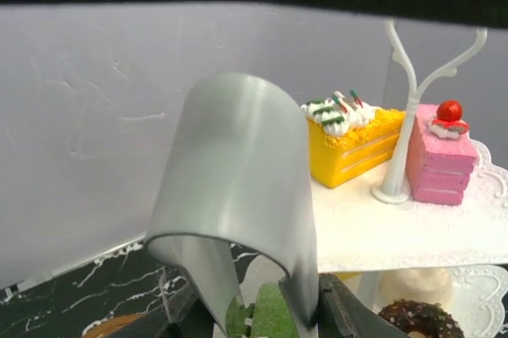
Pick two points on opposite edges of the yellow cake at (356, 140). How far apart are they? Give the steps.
Actual size ≈ 4.8 cm
Edge pixels: (350, 92), (361, 173)
Size in pixels = √((361 - 350)² + (173 - 92)²) = 82 px
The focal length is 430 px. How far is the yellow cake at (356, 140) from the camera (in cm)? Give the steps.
Depth = focal length × actual size / size in pixels = 430 × 4.8 / 82 = 25.2 cm
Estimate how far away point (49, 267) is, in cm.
57.1
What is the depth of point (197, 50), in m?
0.549
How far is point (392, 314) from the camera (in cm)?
30.2
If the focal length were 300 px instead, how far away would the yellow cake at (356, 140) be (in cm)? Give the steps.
Depth = focal length × actual size / size in pixels = 300 × 4.8 / 82 = 17.6 cm
